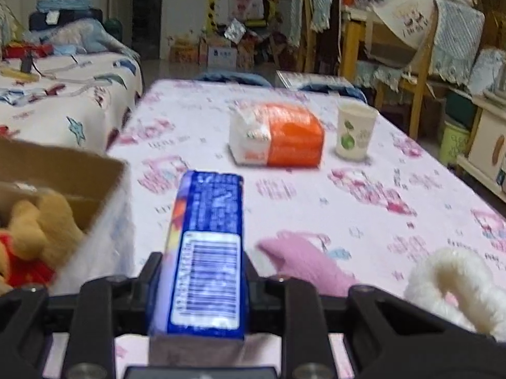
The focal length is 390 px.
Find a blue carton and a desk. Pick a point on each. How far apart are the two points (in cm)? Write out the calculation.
Blue carton: at (208, 252), depth ≈ 10.6 cm
Desk: at (410, 201), depth ≈ 46.2 cm
Gap across the image ≈ 27.8 cm
Depth gap = 46.2 − 10.6 = 35.6 cm
Straight-line distance = √(gap across the image² + depth gap²) = √(27.8² + 35.6²) = 45.2 cm
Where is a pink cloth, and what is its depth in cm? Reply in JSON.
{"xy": [306, 257], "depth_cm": 27.4}
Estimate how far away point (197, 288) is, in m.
0.097
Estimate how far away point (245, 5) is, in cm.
393.7
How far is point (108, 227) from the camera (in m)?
0.220
